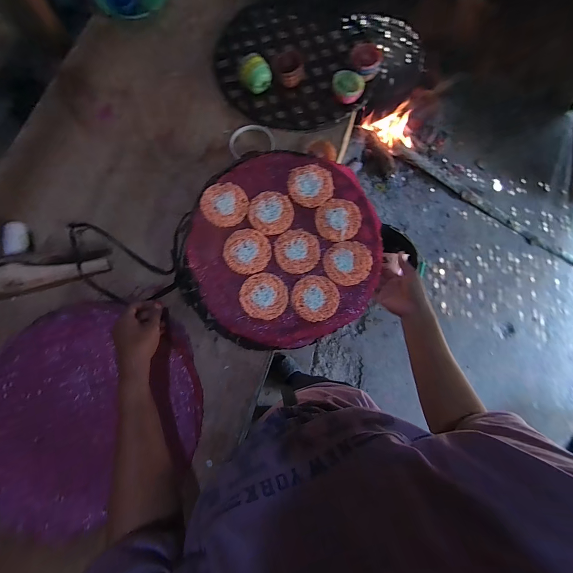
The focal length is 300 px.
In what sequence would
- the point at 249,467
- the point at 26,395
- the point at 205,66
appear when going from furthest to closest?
the point at 205,66
the point at 26,395
the point at 249,467

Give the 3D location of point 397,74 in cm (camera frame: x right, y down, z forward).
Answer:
(50.0, -95.4, 133.0)

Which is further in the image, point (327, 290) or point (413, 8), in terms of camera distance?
point (413, 8)

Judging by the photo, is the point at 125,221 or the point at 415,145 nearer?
the point at 125,221

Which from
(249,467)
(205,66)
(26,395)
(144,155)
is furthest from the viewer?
(205,66)

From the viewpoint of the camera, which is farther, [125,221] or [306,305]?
[125,221]

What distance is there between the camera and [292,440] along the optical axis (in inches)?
12.63

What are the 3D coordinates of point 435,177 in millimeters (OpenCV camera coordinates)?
(825, -603, 1638)

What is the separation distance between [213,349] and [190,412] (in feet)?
0.359

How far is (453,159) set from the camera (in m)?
1.753

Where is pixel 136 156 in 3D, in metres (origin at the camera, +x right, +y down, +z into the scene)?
(-0.305, -0.263, 0.601)

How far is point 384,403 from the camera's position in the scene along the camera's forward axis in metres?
1.382

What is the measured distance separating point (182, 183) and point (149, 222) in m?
0.103

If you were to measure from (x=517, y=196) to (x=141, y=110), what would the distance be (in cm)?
194.0

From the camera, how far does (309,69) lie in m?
0.651

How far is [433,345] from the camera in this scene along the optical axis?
1.665 ft

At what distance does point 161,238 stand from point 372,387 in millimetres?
1201

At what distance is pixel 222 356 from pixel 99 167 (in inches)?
17.68

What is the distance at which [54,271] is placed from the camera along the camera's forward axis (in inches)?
20.08

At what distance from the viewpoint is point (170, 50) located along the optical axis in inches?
27.03

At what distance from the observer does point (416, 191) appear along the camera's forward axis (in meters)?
1.655

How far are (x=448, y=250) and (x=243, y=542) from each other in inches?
66.17

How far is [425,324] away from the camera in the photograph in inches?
20.67
